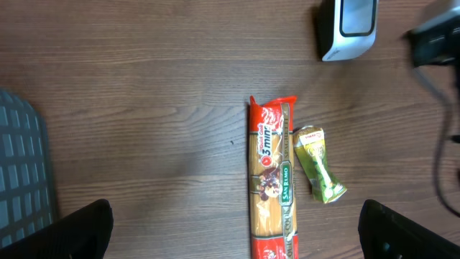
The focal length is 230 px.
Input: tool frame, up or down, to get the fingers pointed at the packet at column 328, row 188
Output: down
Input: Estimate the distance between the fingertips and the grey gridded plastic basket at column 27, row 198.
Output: 31.5 cm
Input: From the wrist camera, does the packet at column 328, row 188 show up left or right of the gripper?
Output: right
